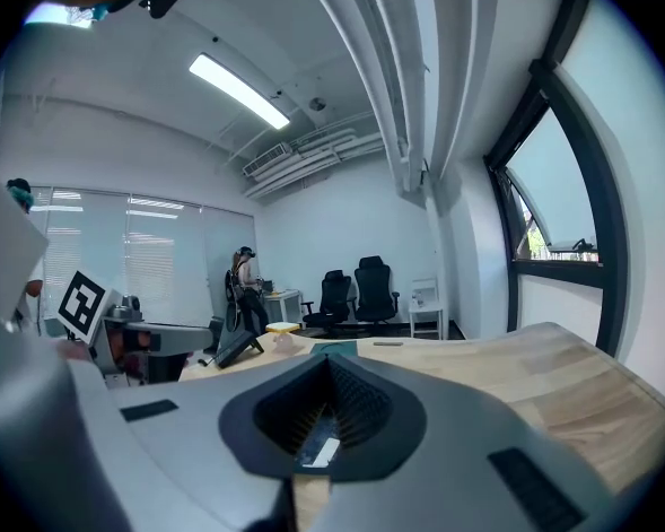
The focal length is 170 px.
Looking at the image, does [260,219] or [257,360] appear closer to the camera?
[257,360]

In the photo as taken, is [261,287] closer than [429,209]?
No

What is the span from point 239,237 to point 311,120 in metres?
2.42

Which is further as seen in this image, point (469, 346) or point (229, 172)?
point (229, 172)

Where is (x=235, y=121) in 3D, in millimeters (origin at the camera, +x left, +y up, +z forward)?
(1333, 2019, 1759)

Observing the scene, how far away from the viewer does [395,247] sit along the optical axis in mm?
2470

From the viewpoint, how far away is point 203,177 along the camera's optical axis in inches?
92.34

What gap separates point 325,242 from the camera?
9.520 ft

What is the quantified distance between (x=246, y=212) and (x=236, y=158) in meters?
1.20

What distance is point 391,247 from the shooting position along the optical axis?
8.187 ft

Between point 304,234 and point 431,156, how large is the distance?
2294 millimetres

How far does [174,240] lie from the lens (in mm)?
1930

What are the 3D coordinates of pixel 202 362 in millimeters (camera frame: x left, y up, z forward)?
(556, -410, 564)

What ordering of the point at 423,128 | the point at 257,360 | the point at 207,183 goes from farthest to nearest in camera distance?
the point at 207,183
the point at 423,128
the point at 257,360

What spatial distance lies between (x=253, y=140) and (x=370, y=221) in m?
2.16

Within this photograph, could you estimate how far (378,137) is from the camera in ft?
6.67

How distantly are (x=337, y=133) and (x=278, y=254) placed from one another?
236.5 cm

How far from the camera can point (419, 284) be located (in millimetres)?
2271

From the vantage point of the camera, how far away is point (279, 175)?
2696mm

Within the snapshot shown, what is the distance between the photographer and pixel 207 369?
52.8cm

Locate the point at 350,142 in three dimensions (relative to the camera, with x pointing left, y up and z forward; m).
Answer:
(-0.264, 1.771, 2.152)

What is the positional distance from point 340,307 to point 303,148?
2.56m

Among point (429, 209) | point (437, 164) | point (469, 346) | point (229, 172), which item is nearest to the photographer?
point (469, 346)
